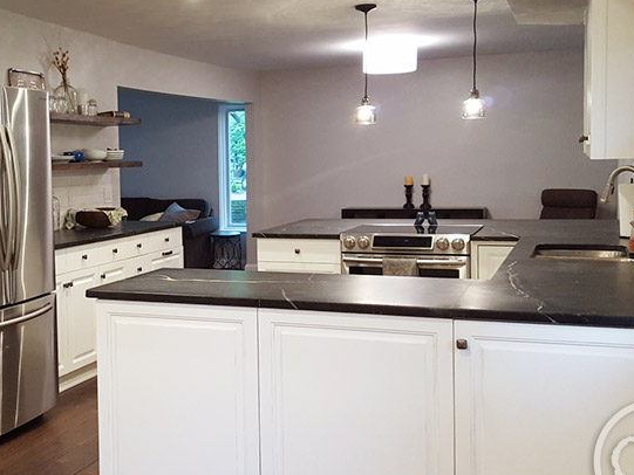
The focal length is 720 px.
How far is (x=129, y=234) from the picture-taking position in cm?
471

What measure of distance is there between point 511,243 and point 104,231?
8.54ft

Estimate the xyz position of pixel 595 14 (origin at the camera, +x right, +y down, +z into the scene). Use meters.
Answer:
(0.84, -0.67, 2.16)

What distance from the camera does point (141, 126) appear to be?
9.61 meters

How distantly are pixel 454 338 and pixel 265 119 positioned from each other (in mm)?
6493

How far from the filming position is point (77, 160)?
4.92m

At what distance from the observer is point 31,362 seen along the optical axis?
11.6 feet

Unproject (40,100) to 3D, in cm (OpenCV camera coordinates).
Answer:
(-139, -69, 357)

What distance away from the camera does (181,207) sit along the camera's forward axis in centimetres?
907

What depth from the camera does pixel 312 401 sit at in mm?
2257

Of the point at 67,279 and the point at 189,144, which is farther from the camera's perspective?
the point at 189,144

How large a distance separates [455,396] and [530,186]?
5709 millimetres

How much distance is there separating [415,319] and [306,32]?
12.8 ft

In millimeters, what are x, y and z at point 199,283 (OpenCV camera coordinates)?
(-416, 164, 2545)

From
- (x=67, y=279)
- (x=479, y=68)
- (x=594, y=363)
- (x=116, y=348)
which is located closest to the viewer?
(x=594, y=363)

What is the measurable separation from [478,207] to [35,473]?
5.49 metres

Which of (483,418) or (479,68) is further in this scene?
(479,68)

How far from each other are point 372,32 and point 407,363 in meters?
4.03

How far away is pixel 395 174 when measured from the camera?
7867 millimetres

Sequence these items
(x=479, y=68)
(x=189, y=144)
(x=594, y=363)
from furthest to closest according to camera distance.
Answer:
(x=189, y=144)
(x=479, y=68)
(x=594, y=363)

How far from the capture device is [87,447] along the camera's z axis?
11.0 feet

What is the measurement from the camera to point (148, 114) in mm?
9494

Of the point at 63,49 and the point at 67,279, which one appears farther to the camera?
the point at 63,49
